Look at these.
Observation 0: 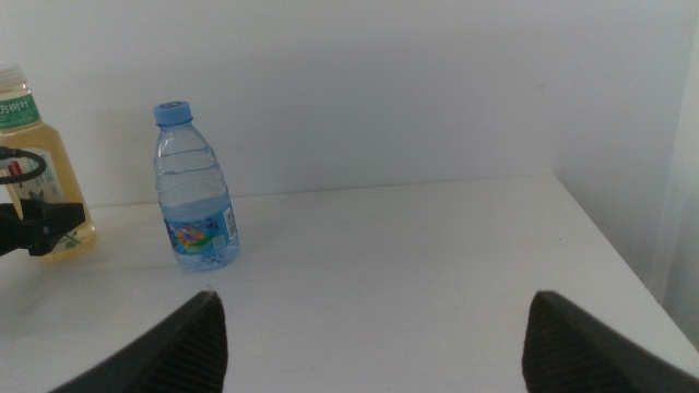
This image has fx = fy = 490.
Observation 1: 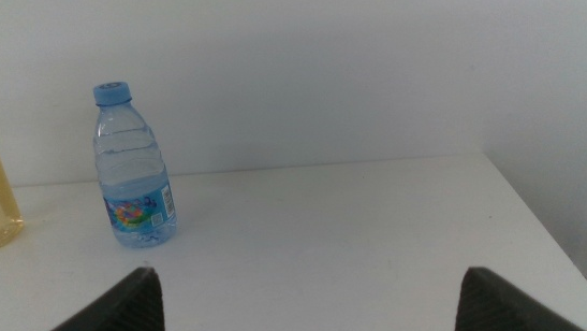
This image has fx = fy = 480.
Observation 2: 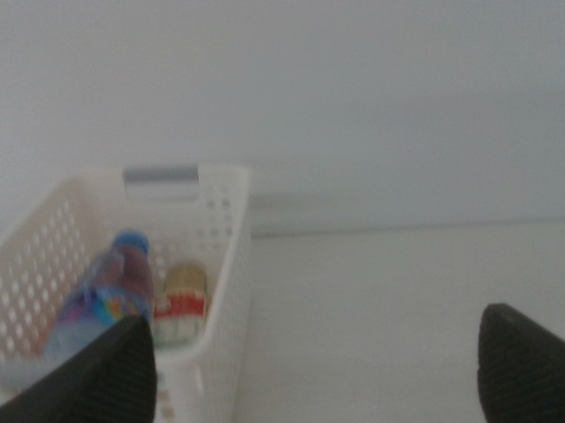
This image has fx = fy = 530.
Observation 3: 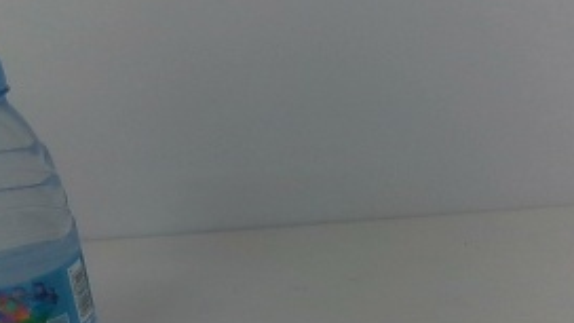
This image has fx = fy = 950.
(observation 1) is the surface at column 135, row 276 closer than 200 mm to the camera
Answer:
Yep.
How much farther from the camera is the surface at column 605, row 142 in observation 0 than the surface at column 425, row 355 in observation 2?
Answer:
165 mm.
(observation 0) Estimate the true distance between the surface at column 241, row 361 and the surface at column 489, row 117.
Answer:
415 mm.
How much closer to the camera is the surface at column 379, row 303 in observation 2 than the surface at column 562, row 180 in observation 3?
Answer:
122 mm.
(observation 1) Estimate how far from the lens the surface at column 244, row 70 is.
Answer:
607 mm.
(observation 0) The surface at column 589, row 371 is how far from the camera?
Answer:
90 mm.
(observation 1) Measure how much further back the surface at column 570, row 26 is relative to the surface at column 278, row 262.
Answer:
126 mm.
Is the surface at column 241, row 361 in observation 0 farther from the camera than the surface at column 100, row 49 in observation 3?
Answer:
Nope.
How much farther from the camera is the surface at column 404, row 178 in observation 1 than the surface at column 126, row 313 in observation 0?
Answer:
156 mm.
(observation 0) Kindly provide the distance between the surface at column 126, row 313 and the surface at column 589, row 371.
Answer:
441 mm.
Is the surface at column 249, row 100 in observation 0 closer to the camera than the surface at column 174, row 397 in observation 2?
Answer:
Nope.
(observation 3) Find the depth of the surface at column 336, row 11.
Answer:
606 mm.
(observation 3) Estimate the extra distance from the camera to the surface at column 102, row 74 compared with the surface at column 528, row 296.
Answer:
88 mm.
